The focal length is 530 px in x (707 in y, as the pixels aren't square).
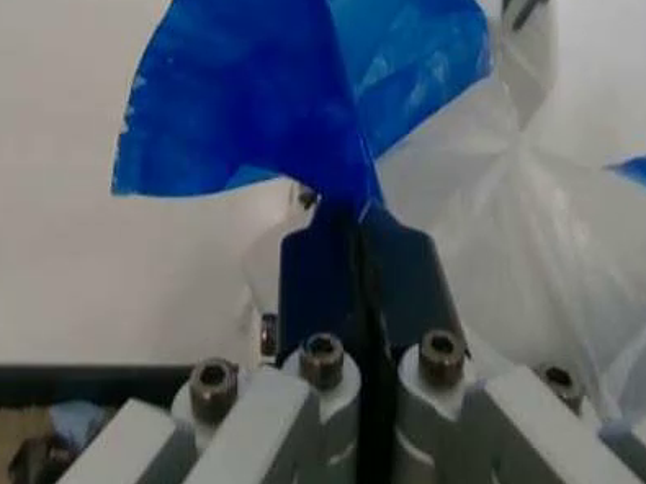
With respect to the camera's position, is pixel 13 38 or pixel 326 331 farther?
pixel 13 38

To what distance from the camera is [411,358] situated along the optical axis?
0.309ft

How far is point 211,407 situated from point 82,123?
381mm

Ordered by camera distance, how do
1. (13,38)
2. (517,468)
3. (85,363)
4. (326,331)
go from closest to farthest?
1. (517,468)
2. (326,331)
3. (13,38)
4. (85,363)

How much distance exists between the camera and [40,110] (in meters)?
0.402

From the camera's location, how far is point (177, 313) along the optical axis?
544 mm

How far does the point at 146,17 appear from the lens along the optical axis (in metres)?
0.373

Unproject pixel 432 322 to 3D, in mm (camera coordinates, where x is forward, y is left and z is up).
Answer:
(103, -21, -11)

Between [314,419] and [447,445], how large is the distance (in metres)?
0.023

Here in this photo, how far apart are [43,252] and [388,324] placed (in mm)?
451

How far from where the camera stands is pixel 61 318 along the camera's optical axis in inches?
20.14

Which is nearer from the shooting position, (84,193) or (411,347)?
(411,347)

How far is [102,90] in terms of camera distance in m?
0.401

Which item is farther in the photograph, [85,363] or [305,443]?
[85,363]

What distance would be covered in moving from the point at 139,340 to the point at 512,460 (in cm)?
53.1

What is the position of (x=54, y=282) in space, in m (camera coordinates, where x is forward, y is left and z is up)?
(0.485, 0.250, -0.028)

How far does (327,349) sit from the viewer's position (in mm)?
94

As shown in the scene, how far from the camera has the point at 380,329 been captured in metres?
0.101

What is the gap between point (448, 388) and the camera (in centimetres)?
9.1

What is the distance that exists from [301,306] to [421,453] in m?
0.032

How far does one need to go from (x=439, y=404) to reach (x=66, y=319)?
50.5 centimetres

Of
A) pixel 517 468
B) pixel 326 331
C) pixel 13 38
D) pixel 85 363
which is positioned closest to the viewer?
pixel 517 468

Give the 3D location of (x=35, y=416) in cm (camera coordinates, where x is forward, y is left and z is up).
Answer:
(55.7, 30.6, -13.9)
